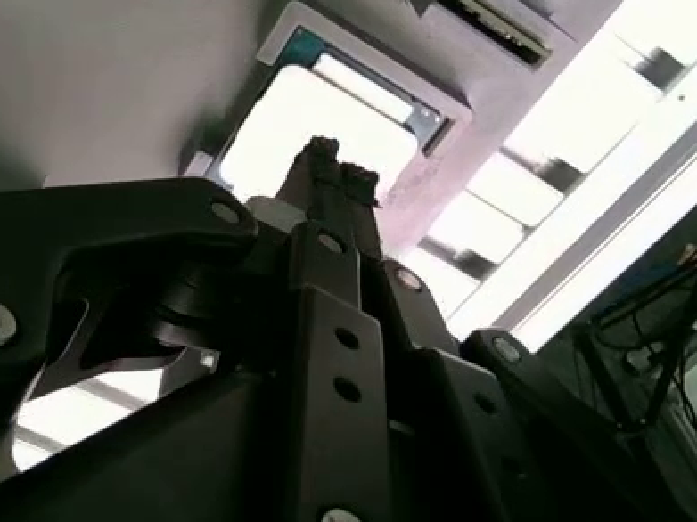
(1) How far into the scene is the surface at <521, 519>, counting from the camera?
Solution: The depth is 7.8cm.
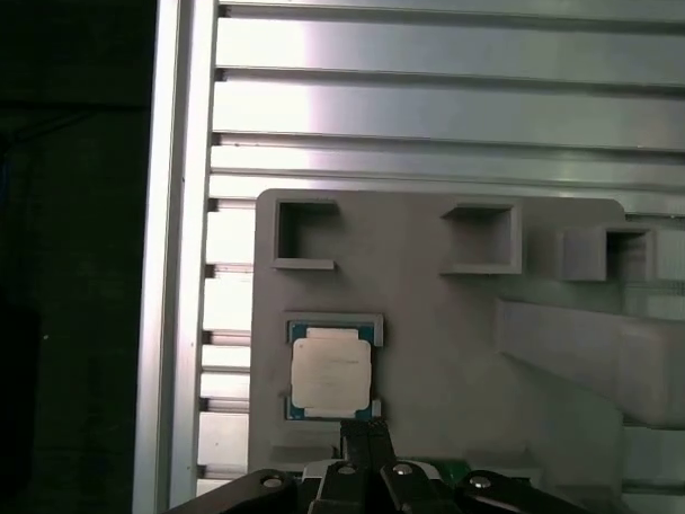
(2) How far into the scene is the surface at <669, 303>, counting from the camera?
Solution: The depth is 26.9cm.
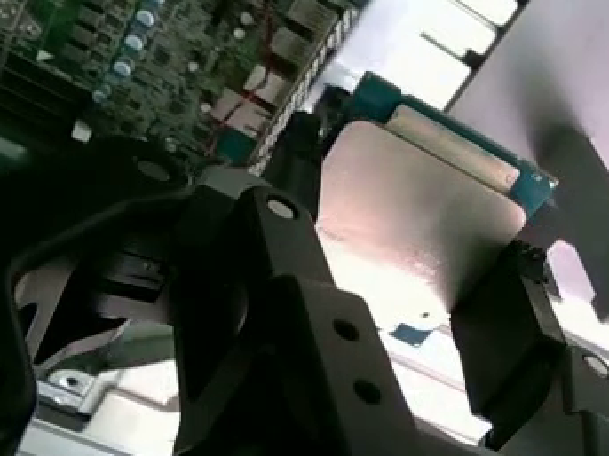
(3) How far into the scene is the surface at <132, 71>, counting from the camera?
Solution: The depth is 35.7cm.
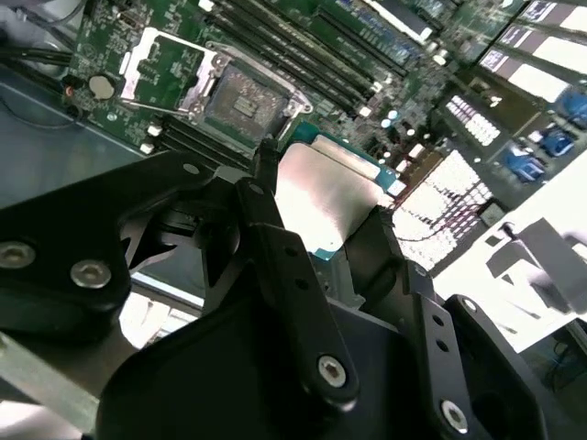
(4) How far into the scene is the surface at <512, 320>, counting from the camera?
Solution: The depth is 51.5cm.
